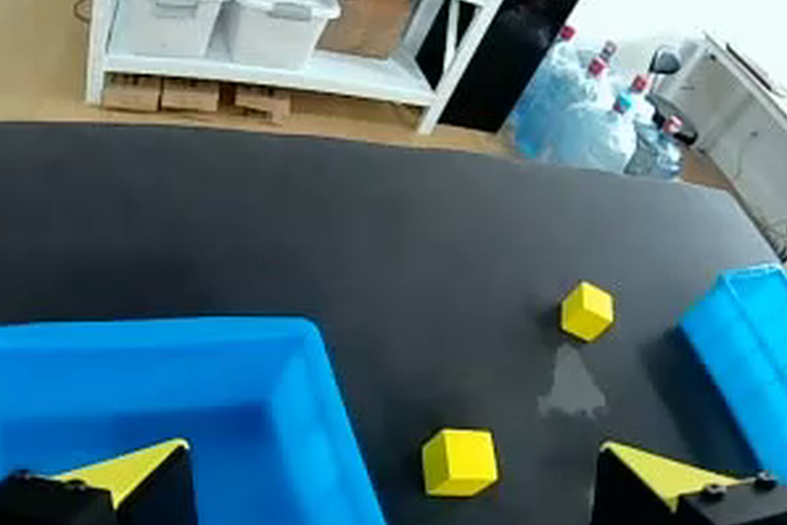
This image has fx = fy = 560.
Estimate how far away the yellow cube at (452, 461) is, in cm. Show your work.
True size ≈ 4.0 cm
Edges: (423, 461), (495, 461)
Apparent size = 495 - 423 = 72 px
Distance = focal length * true size / apparent size = 560 * 4.0 / 72 = 31.1 cm
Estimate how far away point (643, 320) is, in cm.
48.3
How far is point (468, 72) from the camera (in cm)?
182.1
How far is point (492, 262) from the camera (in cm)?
44.8
